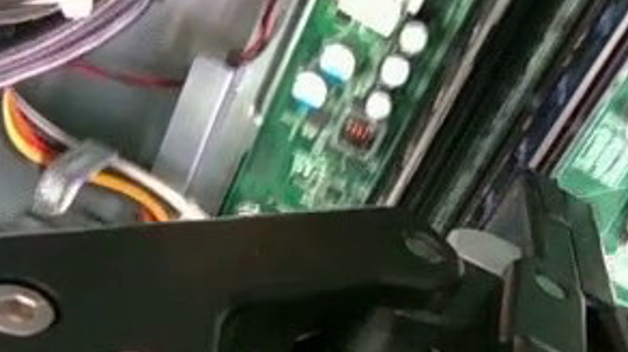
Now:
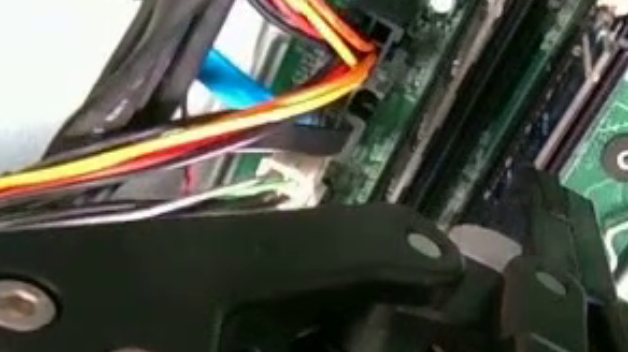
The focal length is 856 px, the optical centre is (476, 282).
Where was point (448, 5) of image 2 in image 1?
out of view
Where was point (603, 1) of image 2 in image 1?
out of view
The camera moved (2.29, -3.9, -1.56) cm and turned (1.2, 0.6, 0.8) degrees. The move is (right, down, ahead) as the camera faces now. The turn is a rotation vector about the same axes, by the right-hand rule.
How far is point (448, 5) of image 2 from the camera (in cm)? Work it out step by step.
Same point in image 1: out of view, so can't triangulate
Depth ~ 17.2 cm
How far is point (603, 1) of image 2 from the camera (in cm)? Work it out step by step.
Same point in image 1: out of view, so can't triangulate
Depth ~ 16.7 cm
